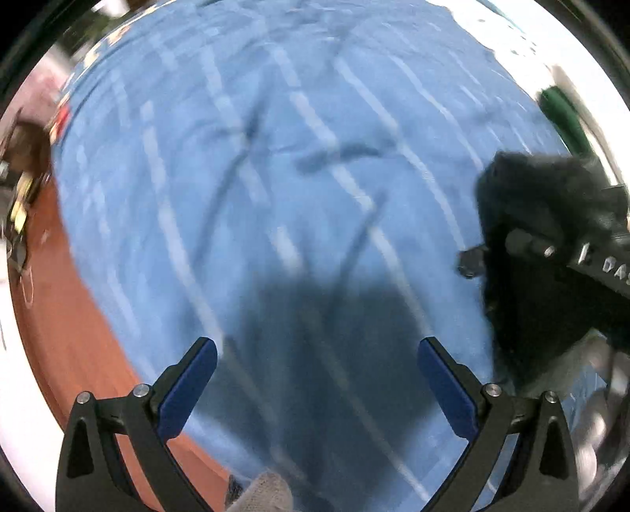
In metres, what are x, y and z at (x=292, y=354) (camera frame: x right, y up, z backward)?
(-0.014, -0.055, -0.146)

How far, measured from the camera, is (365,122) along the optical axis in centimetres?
17.0

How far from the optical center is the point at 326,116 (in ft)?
0.55

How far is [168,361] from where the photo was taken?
13.5cm

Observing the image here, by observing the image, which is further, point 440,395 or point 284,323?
point 284,323

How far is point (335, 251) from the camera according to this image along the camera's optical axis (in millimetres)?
156

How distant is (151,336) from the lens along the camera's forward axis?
0.14m

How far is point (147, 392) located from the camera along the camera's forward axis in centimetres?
6.1

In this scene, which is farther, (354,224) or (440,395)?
(354,224)

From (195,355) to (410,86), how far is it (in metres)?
0.28

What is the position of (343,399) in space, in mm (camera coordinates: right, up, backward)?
(20, -89, -146)

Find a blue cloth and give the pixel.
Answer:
(275, 157)

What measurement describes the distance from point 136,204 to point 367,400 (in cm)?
22.6

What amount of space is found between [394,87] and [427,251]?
0.16 m

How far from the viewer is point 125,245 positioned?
5.64 inches

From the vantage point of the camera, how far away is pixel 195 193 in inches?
5.89

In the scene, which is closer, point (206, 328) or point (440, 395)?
point (440, 395)

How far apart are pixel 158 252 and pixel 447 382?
0.18 metres
